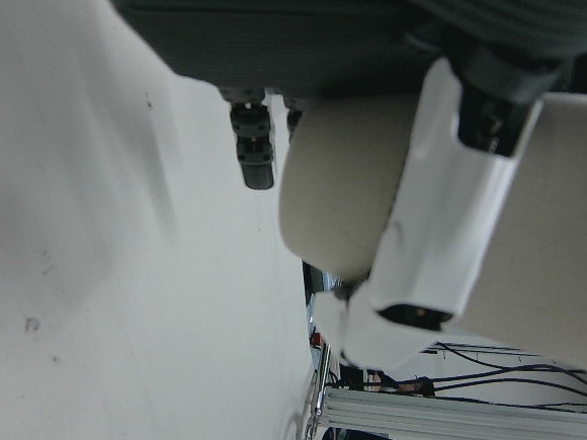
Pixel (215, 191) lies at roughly 37.1cm from the camera.
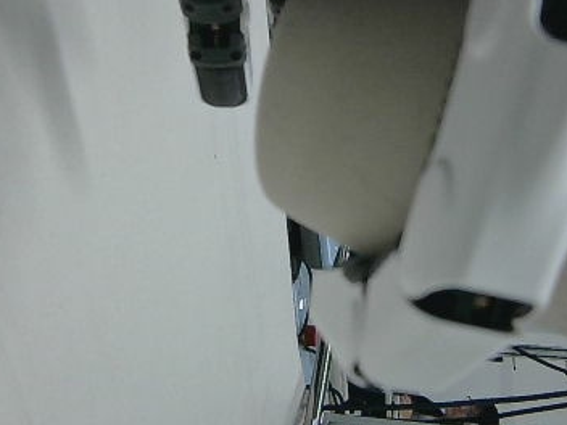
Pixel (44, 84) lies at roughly 27.7cm from the camera.
